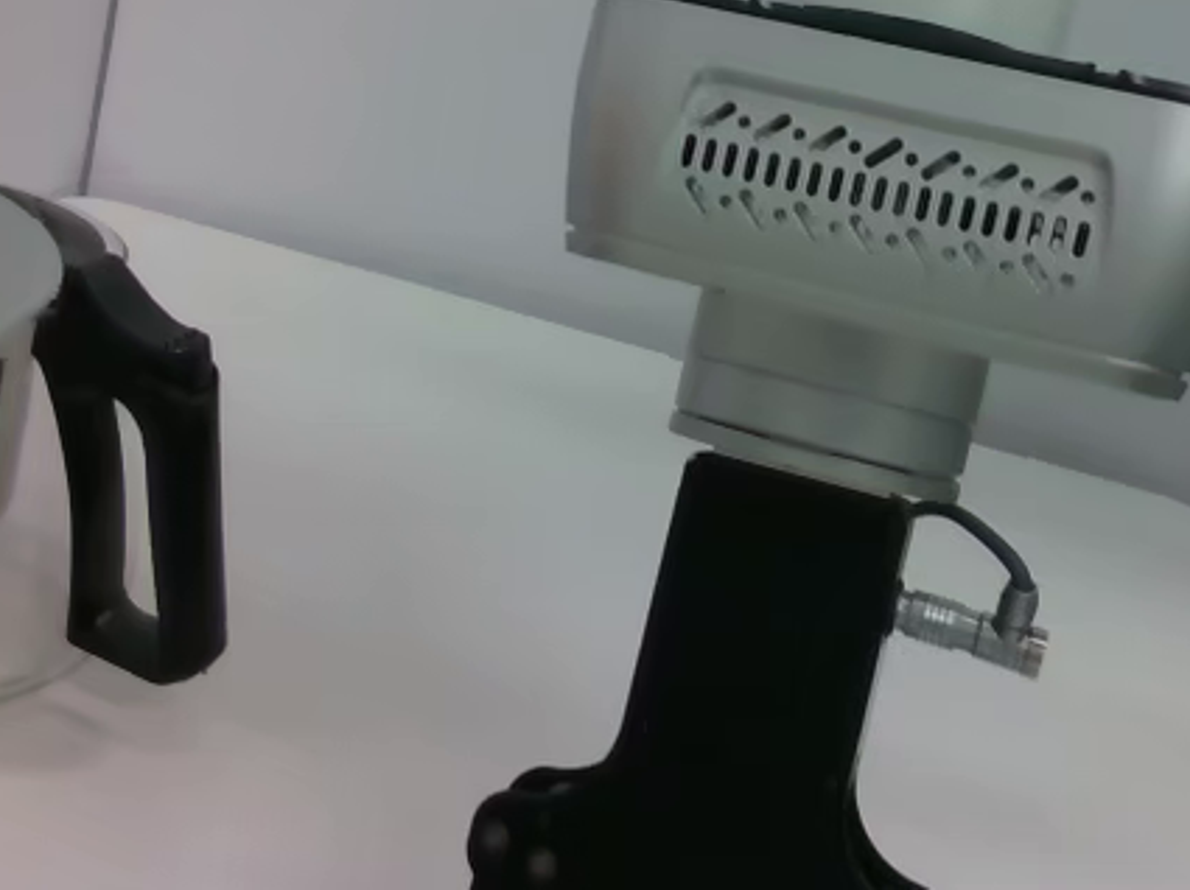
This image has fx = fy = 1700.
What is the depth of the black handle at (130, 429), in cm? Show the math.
Actual size ≈ 11.4 cm
Endpoints: (100, 240), (171, 682)
Size in pixels = √((171 - 100)² + (682 - 240)²) = 448 px
Distance = focal length × actual size / size in pixels = 1700 × 11.4 / 448 = 43.3 cm
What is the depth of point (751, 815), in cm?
32.4
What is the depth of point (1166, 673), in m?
0.64
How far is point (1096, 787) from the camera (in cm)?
54.5
